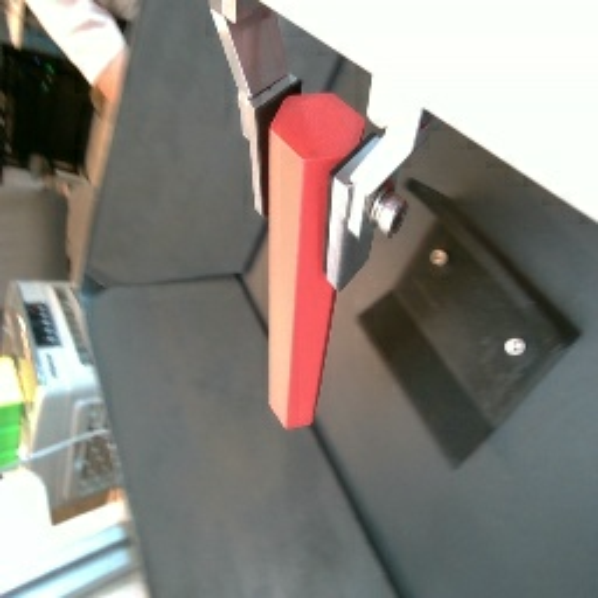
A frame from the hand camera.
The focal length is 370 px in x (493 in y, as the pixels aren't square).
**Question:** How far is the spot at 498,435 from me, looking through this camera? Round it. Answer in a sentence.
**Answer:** In this image, the depth of the spot at 498,435 is roughly 28 centimeters.

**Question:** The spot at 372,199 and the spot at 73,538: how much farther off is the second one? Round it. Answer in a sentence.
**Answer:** The spot at 73,538 sits deeper in the scene than the spot at 372,199, by 30 centimeters.

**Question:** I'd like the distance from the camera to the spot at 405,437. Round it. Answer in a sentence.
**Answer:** The spot at 405,437 appears at a camera distance of 33 centimeters.

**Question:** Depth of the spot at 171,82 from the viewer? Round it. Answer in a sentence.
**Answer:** The camera depth at the spot at 171,82 is 41 centimeters.

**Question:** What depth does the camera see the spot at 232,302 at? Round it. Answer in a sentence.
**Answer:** From the viewpoint of this photo, the spot at 232,302 is 48 centimeters away.

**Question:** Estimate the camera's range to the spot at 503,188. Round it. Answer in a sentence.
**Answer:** The camera depth at the spot at 503,188 is 28 centimeters.

